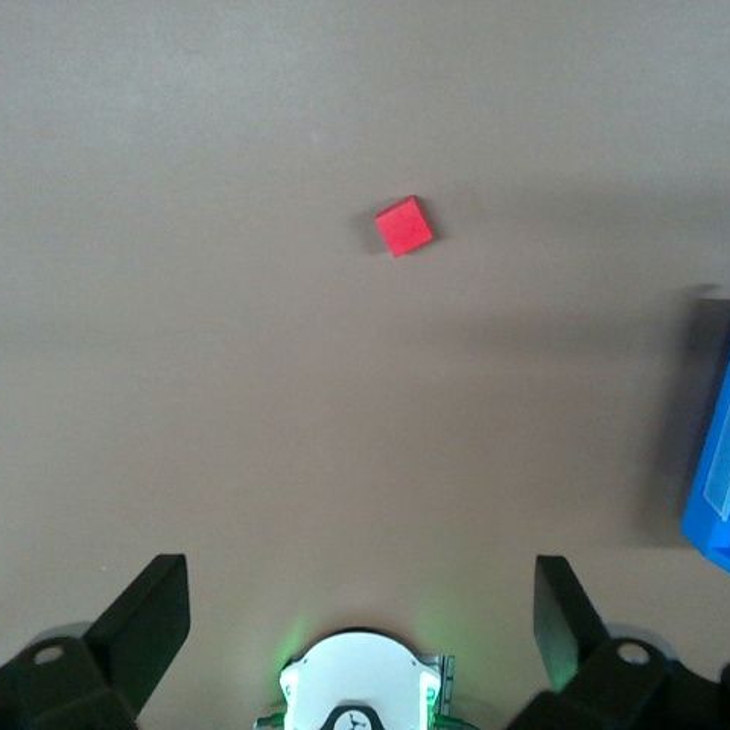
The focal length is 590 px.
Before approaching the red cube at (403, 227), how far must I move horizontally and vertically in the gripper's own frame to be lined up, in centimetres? 1.3 cm to the right and 14.9 cm up
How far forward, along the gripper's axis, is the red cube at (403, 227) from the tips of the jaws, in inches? Approx. 12.3 in
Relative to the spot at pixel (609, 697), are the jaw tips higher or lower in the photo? Higher
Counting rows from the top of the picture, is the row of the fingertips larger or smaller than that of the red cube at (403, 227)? Larger
